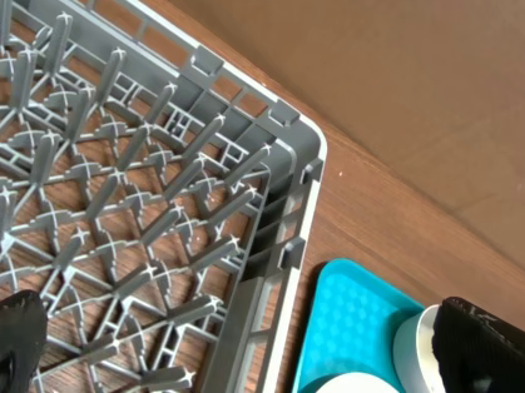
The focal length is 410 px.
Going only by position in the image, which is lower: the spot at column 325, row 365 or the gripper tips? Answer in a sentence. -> The spot at column 325, row 365 is lower in the image.
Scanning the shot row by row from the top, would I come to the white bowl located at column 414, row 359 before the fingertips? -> No.
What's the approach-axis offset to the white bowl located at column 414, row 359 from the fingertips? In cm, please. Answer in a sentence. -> The fingertips would draw even with the white bowl located at column 414, row 359 after a forward move of 23.1 cm.
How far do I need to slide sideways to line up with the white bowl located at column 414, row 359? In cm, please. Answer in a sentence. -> Taken left-right from the claw, the white bowl located at column 414, row 359 is located 18.7 cm to the right.
